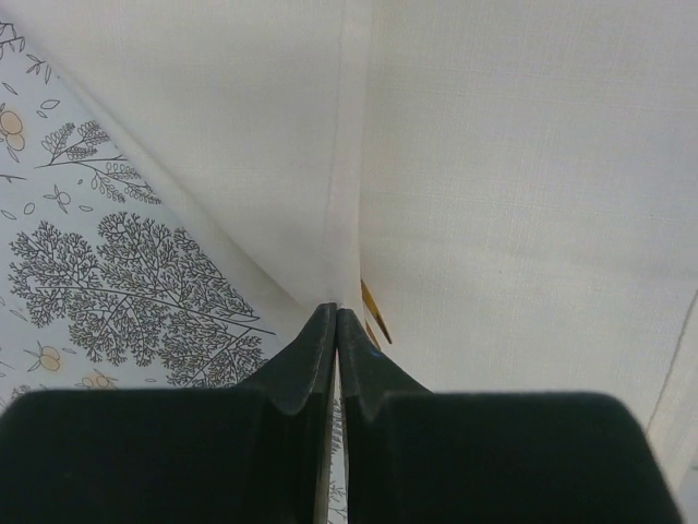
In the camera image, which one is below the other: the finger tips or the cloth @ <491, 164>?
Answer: In the camera image, the finger tips are below the cloth @ <491, 164>.
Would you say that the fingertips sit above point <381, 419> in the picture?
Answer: Yes.
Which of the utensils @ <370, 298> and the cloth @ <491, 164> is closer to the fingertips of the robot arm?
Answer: It's the utensils that's closer.
